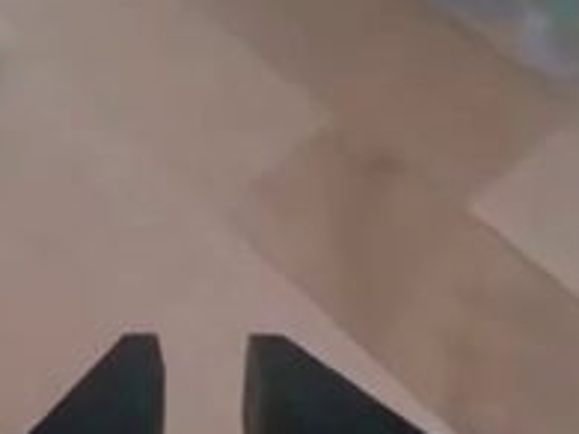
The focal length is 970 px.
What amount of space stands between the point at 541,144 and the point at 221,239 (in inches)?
3.60

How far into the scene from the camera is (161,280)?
0.897ft

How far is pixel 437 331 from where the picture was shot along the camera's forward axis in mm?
255

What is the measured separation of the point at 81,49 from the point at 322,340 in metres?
0.139

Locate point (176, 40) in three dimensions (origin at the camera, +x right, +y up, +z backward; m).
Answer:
(-0.039, 0.059, -0.323)

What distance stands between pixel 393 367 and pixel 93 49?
15.3cm

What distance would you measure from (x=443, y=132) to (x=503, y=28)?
3.6cm

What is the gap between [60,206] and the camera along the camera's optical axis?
11.51 inches

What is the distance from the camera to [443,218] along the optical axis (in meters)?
0.272

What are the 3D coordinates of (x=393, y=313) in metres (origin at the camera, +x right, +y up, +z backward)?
(0.026, -0.025, -0.259)

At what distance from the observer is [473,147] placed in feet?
0.931

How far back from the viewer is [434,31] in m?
0.308

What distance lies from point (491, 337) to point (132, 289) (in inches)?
3.82

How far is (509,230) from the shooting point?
26.8cm

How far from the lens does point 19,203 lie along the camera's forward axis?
295mm

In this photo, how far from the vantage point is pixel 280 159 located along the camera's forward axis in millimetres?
291

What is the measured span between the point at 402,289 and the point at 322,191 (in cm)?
3.9

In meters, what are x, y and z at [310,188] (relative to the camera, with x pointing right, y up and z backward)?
(0.005, 0.008, -0.284)
